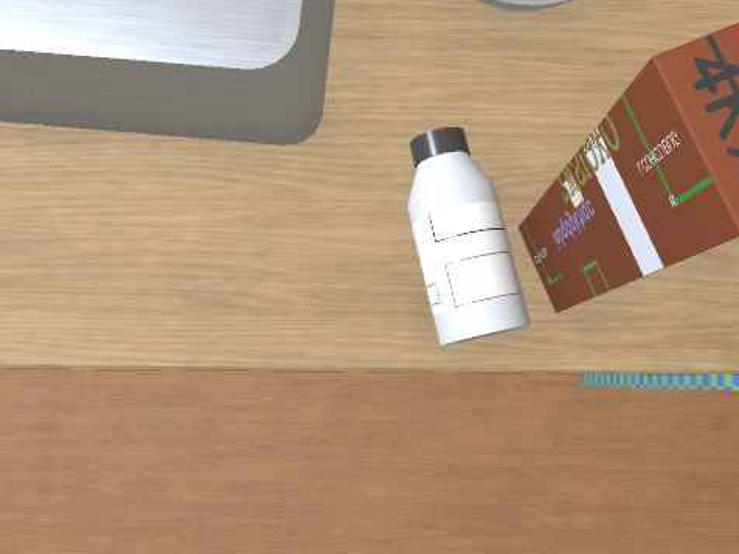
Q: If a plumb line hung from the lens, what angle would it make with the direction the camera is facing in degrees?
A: 8°
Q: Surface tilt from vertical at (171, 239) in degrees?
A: 90°
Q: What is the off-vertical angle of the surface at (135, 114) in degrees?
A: 0°
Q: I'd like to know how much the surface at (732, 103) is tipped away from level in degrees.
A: 0°
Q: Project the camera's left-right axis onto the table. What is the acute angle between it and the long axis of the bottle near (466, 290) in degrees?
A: 77°
